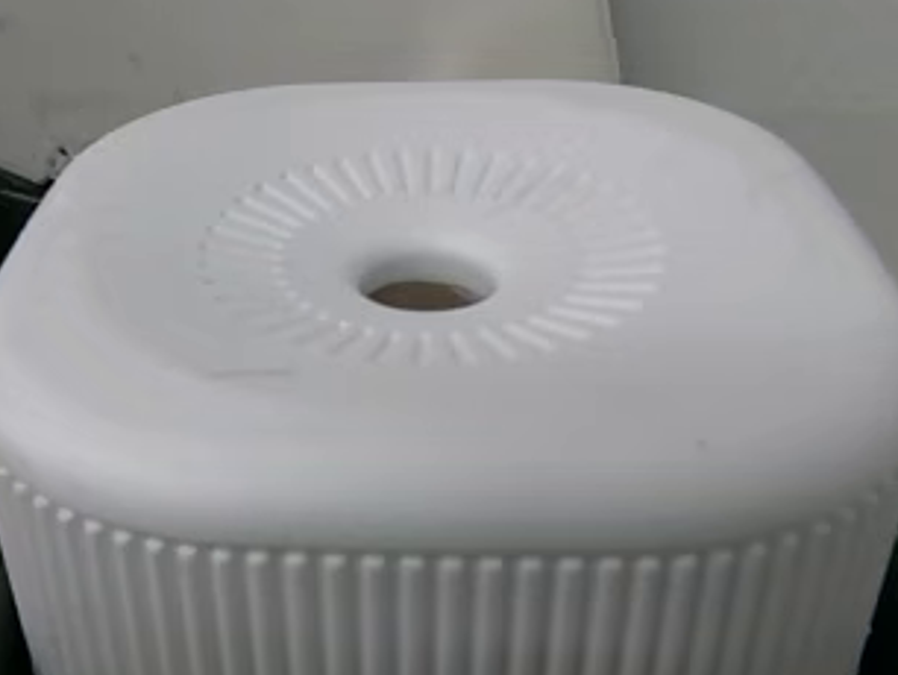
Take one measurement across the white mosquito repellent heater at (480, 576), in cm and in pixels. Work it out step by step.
True span ≈ 5.1 cm
Endpoints: (10, 576), (881, 576)
Apparent span = 881 − 10 = 871 px
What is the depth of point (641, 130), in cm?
8.7
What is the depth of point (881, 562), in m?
0.066
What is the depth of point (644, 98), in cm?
9.2
